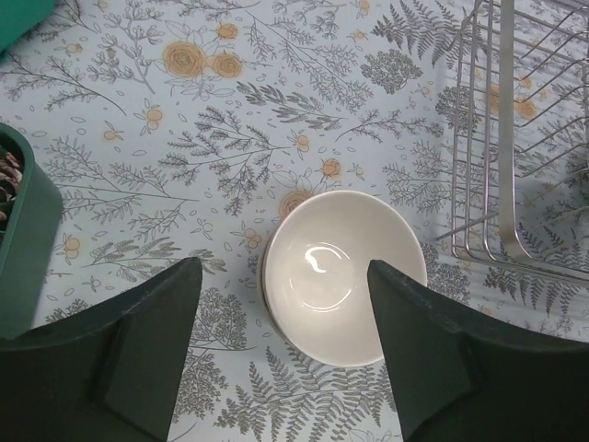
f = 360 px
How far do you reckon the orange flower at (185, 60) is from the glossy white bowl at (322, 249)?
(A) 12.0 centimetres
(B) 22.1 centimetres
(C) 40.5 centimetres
B

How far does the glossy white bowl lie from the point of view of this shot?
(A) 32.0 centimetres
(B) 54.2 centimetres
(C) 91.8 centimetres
A

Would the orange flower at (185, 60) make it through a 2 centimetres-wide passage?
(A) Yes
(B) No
B

